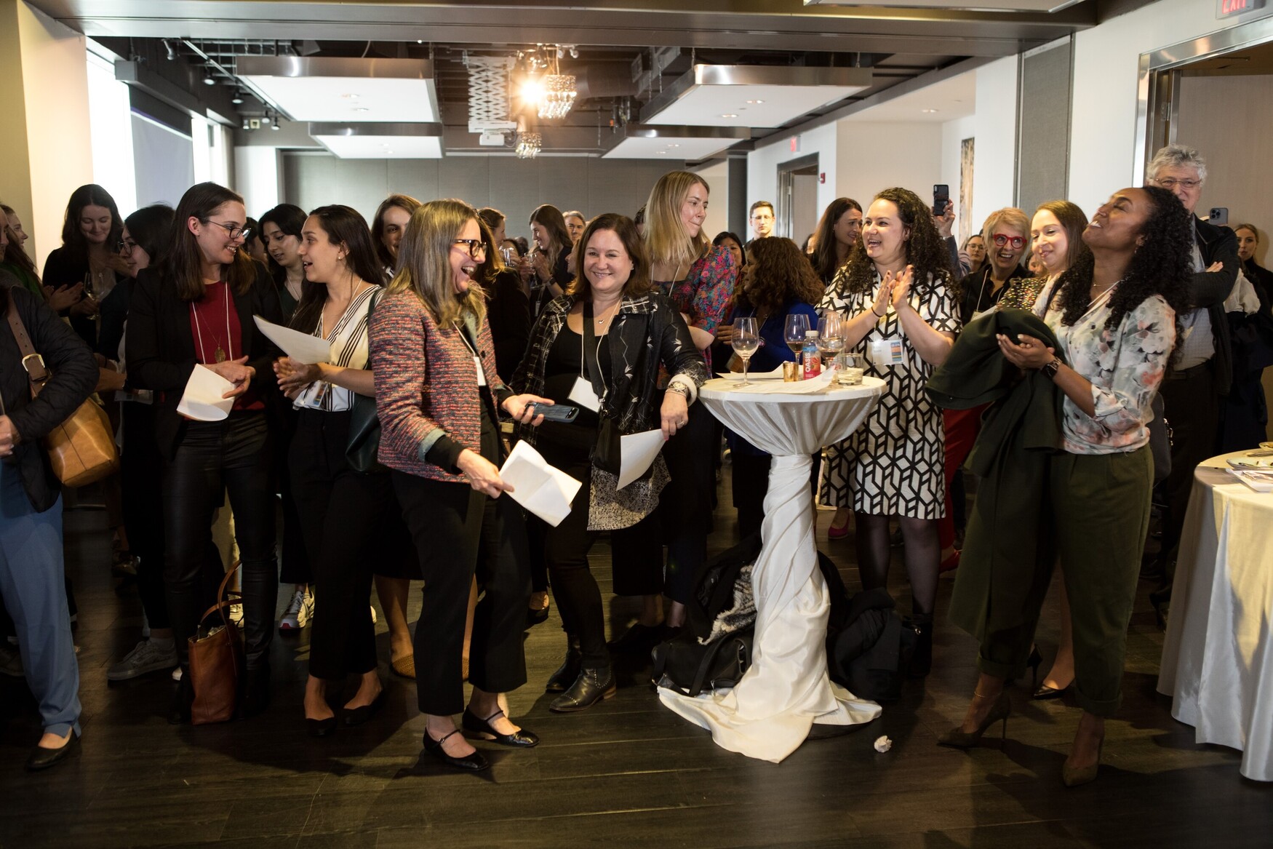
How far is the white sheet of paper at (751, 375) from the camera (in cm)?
318.2
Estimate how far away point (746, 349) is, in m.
3.029
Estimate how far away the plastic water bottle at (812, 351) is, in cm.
302.7
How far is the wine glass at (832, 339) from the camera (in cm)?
294.9
